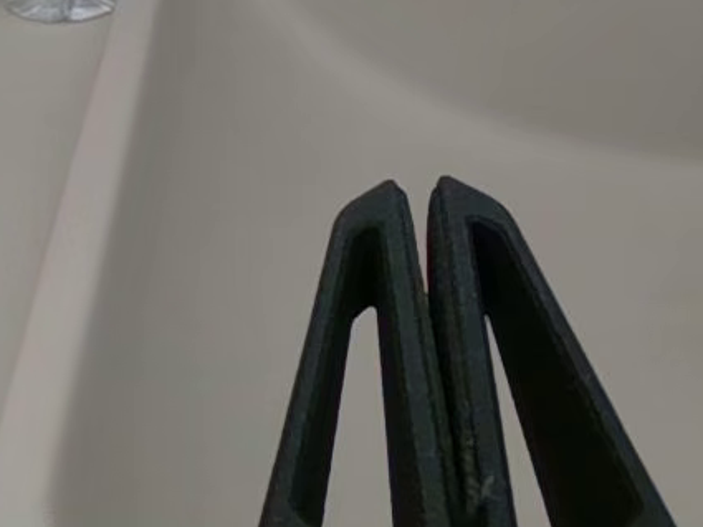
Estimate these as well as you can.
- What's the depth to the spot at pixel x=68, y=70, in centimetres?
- Approx. 41.4 centimetres
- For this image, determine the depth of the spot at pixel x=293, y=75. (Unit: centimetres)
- Approx. 44.2 centimetres
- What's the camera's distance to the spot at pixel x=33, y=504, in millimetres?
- Approx. 200 millimetres
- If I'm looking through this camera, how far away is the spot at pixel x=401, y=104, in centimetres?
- Approx. 46.3 centimetres
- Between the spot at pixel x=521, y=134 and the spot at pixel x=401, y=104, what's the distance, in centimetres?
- Approx. 5.6 centimetres
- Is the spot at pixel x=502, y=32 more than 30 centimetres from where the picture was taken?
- Yes
